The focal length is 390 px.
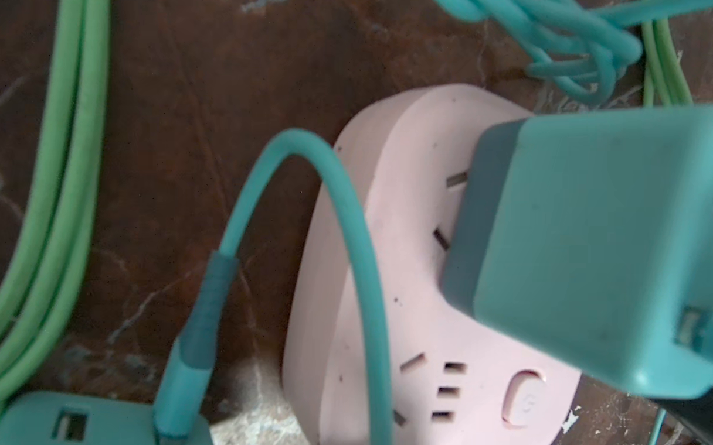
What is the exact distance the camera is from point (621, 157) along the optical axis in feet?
0.200

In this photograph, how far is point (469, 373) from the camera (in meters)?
0.102

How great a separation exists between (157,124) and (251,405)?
0.072m

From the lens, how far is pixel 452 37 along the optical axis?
12.4 cm

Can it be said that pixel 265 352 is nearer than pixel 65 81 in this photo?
No

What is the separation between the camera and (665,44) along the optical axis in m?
0.162

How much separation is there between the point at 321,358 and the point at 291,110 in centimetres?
5.8

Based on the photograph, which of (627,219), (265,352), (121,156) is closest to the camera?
(627,219)

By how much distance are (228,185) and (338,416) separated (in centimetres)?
5.7

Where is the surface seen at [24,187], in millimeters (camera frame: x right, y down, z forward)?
(-66, -6, 80)

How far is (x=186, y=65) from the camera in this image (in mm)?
91

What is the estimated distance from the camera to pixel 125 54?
0.281 ft

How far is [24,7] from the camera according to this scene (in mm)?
77

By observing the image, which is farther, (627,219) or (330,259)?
(330,259)

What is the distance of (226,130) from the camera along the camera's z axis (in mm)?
96

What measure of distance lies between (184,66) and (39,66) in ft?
0.086

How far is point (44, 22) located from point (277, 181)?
0.053 metres

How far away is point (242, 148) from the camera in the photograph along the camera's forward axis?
0.099 m

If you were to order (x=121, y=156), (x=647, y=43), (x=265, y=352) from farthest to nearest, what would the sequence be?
(x=647, y=43), (x=265, y=352), (x=121, y=156)

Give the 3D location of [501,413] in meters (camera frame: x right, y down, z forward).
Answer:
(0.042, 0.052, 0.110)

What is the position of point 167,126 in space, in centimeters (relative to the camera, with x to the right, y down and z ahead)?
(-4.2, -2.0, 9.0)

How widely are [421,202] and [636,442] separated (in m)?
0.236

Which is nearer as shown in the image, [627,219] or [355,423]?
[627,219]
